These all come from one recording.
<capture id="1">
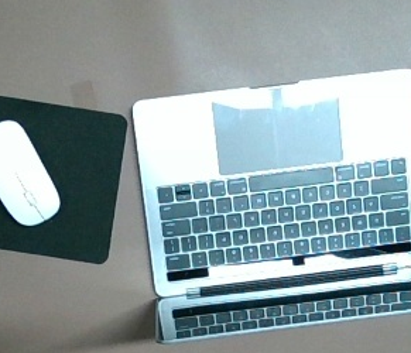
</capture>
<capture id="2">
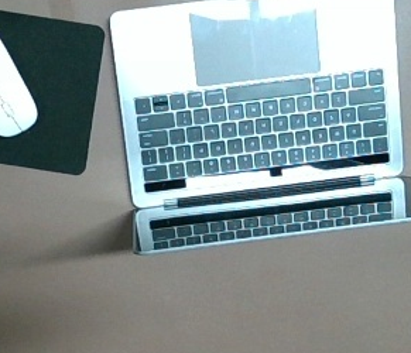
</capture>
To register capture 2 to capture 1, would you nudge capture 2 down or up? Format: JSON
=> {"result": "down"}
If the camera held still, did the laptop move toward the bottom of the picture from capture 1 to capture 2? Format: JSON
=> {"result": "no"}
